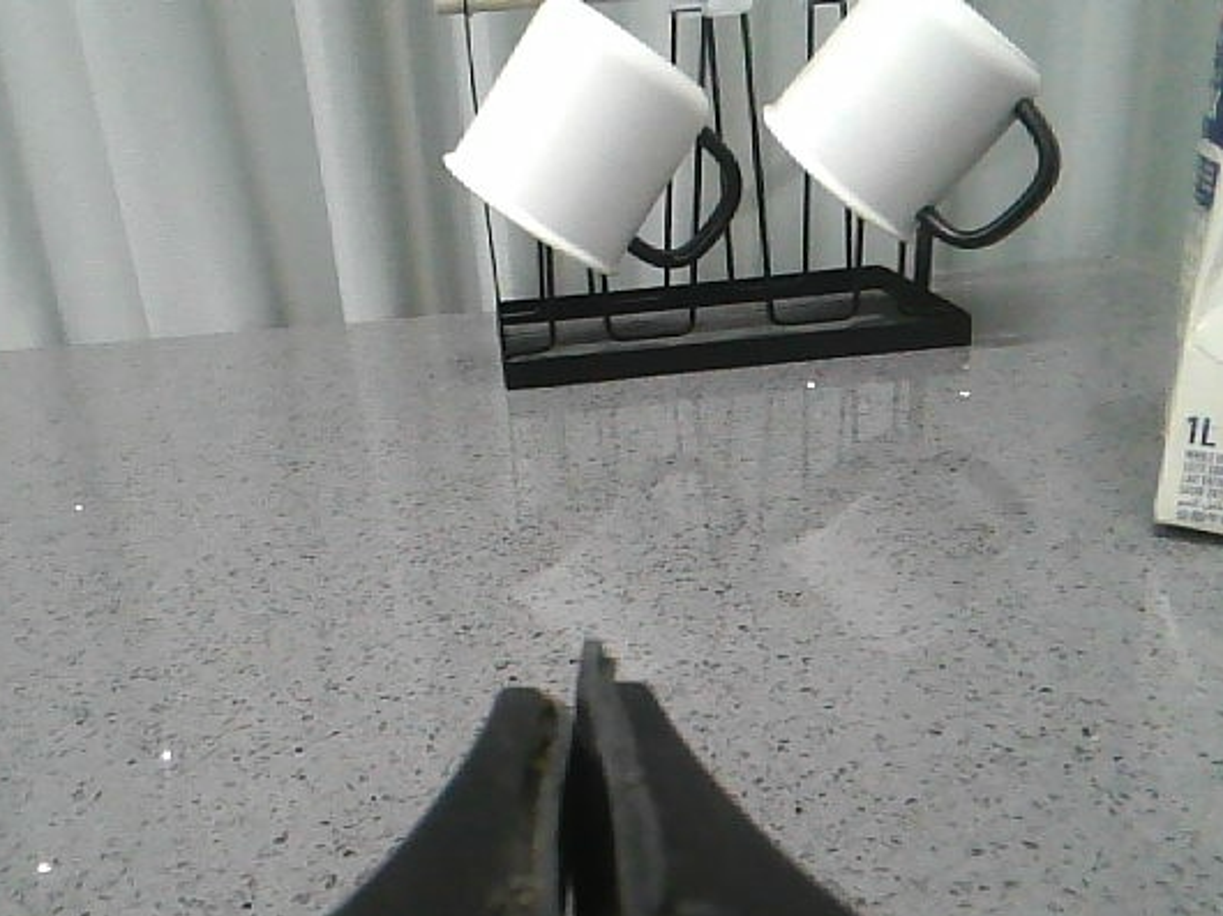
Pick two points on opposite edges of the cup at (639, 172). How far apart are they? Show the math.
Actual span ≈ 12.2 cm
Edge pixels: (498, 78), (722, 228)
Span in the image = √((722 − 498)² + (228 − 78)²) = 270 px
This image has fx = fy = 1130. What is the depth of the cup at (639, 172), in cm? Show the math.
Depth = focal length × actual span ÷ span in the image = 1130 × 12.2 ÷ 270 = 51.1 cm
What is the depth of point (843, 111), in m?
0.495
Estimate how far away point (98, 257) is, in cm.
69.2
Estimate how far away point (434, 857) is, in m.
0.079
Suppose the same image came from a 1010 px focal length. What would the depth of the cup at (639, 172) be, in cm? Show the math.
Depth = focal length × actual span ÷ span in the image = 1010 × 12.2 ÷ 270 = 45.6 cm
